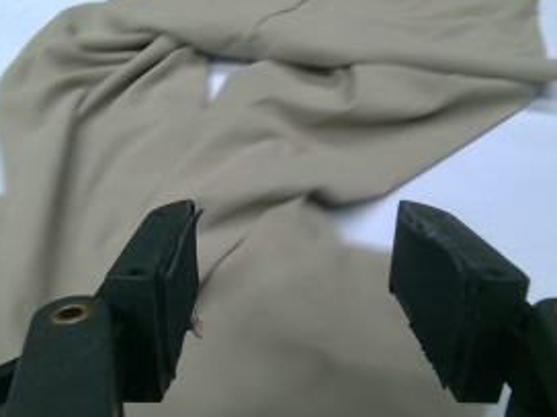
As the crow flies, the trousers located at x=256, y=111 to the spot at pixel x=336, y=176 is 2.8 inches.
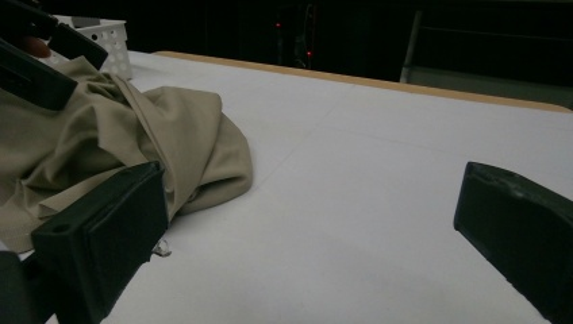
As the crow flies, the cloth located at x=127, y=147 to the spot at pixel x=276, y=54 is 62.2 inches.
